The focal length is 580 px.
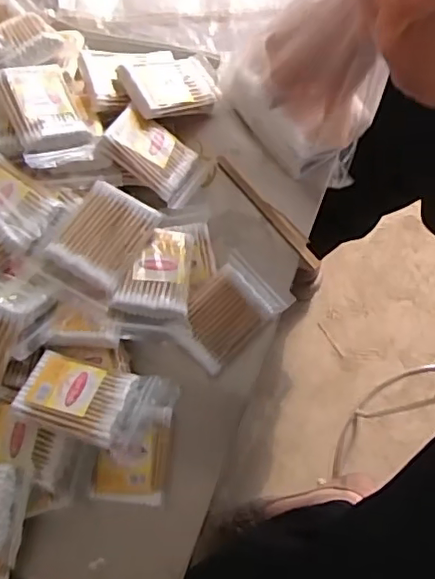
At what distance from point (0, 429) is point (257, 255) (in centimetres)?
23.3

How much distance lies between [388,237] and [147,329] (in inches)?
24.13

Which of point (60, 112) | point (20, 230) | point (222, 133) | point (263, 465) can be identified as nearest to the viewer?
point (20, 230)

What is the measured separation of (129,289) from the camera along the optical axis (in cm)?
42.9

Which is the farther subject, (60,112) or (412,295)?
(412,295)

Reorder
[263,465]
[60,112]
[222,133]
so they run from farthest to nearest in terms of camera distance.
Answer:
[263,465] > [222,133] > [60,112]

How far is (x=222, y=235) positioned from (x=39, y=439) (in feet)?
0.689

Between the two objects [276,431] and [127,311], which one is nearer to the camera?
[127,311]

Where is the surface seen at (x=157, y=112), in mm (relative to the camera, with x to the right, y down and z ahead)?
(-49, -145, 473)

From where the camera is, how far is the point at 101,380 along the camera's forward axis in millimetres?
413

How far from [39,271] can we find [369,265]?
2.045 ft

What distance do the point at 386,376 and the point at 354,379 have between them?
49 mm

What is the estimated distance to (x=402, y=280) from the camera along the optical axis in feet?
3.008

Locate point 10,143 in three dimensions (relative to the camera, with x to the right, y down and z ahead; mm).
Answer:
(-160, -114, 456)

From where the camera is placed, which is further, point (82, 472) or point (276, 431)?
point (276, 431)

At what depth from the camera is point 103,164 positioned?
1.551 ft

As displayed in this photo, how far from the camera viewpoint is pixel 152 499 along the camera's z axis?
1.403 ft

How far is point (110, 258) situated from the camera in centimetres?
42.7

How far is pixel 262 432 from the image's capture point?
863mm

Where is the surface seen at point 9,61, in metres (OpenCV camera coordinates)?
(-0.168, -0.185, 0.473)

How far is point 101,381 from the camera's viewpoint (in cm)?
41.2

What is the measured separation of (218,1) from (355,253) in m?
0.499

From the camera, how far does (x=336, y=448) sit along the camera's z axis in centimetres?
84.7
